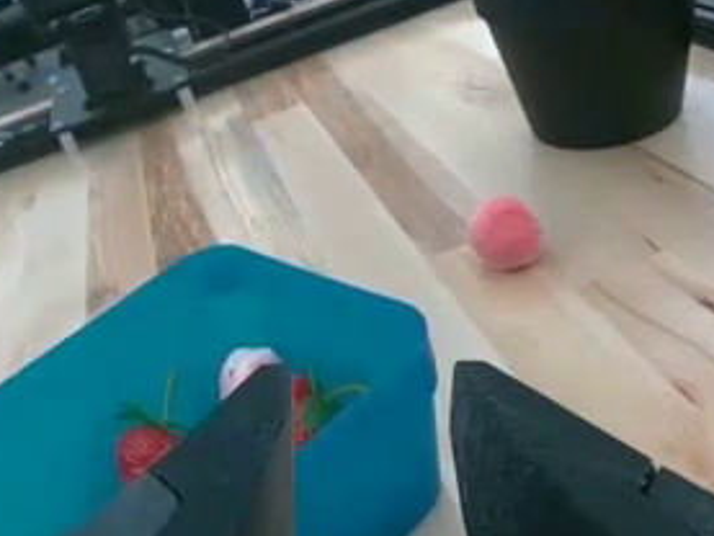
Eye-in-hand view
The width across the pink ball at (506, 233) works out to 3.1 cm.
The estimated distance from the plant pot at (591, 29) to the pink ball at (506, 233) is 11.4 cm.
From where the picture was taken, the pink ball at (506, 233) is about 37.5 cm away.
